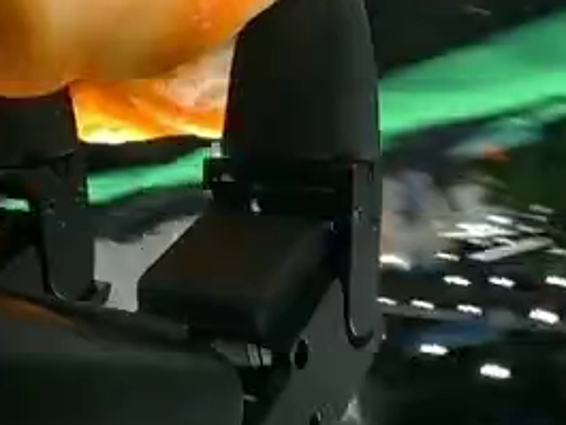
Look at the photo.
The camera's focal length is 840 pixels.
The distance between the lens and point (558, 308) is 452.3 cm.
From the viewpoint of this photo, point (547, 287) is 455.6 cm away.
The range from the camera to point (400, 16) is 80.7 cm.
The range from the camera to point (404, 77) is 86.1 cm.
